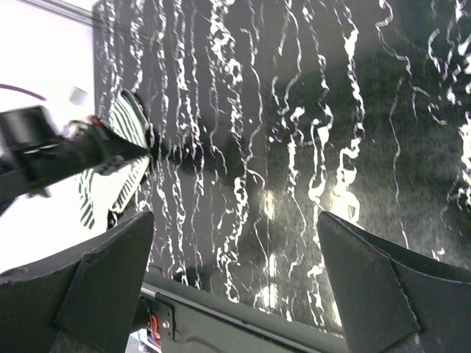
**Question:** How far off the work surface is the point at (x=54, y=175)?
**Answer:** Relative to the work surface, the height of the point at (x=54, y=175) is 205 millimeters.

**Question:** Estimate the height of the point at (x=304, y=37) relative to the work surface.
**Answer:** Relative to the work surface, the height of the point at (x=304, y=37) is 0 millimeters.

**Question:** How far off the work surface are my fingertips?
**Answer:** To bring its tips level with the work surface, the hand must descend 235 millimeters.

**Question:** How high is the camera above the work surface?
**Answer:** The lens's height over the work surface is 345 millimeters.

